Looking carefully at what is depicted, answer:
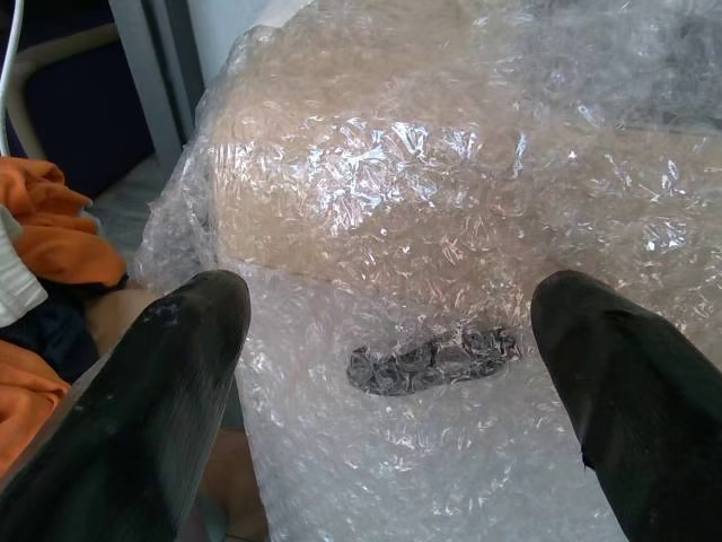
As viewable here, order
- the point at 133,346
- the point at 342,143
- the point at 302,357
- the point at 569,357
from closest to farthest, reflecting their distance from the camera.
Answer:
1. the point at 133,346
2. the point at 569,357
3. the point at 342,143
4. the point at 302,357

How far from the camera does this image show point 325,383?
0.150 meters

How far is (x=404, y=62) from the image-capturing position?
120 mm

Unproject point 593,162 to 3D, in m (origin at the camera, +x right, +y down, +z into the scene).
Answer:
(0.049, -0.023, 0.099)

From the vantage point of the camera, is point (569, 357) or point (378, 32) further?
point (378, 32)

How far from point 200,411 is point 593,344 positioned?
0.066 m

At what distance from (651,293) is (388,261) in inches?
2.42

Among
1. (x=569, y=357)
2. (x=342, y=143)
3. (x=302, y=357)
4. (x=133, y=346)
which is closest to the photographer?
(x=133, y=346)

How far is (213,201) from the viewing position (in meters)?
0.140

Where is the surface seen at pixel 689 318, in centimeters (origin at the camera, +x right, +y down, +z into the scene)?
(7.3, 1.1, 10.3)

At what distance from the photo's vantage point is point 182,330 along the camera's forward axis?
70 millimetres

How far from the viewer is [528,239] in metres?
0.107

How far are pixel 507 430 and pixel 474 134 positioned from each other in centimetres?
8.3

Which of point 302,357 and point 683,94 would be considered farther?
point 302,357

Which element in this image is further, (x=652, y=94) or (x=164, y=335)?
(x=652, y=94)

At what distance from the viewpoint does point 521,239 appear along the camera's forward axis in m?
0.107

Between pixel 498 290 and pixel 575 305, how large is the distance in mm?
25

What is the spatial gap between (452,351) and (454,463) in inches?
1.78

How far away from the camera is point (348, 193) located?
0.116 metres

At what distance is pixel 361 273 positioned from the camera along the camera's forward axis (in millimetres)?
125

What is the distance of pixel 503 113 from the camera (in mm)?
103

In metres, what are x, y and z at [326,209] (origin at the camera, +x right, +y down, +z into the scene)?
(-0.010, -0.016, 0.121)

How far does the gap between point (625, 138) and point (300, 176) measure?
0.250 feet
